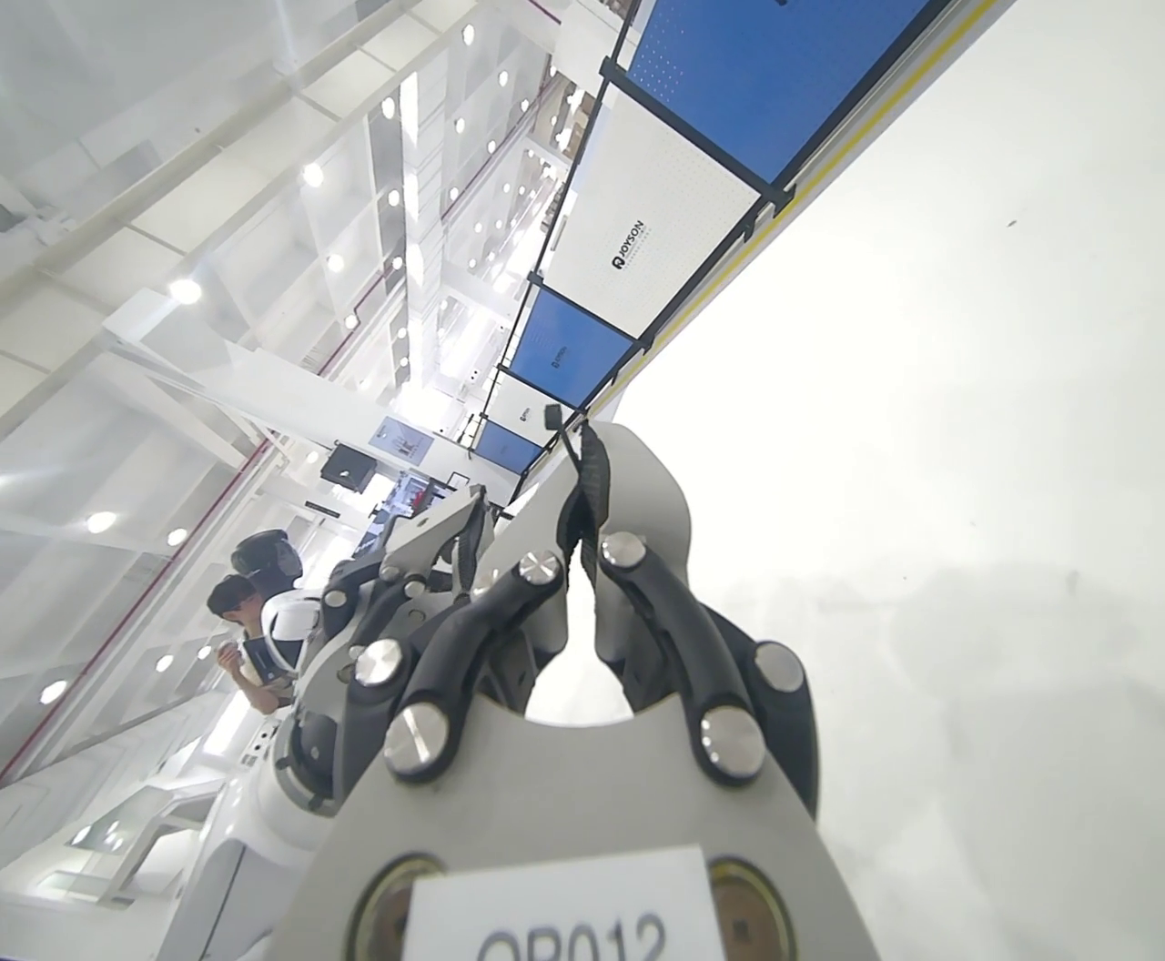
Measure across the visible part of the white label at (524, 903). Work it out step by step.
True size ≈ 3.5 cm
Endpoints: (410, 903), (713, 903)
Size in the image = 713 - 410 = 303 px
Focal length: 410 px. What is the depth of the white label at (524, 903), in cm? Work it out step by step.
Depth = focal length × true size / size in the image = 410 × 3.5 / 303 = 4.7 cm
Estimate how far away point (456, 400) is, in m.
6.270
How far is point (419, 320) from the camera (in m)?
6.187
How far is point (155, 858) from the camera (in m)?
3.893
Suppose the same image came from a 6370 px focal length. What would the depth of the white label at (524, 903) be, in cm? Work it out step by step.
Depth = focal length × true size / size in the image = 6370 × 3.5 / 303 = 73.6 cm
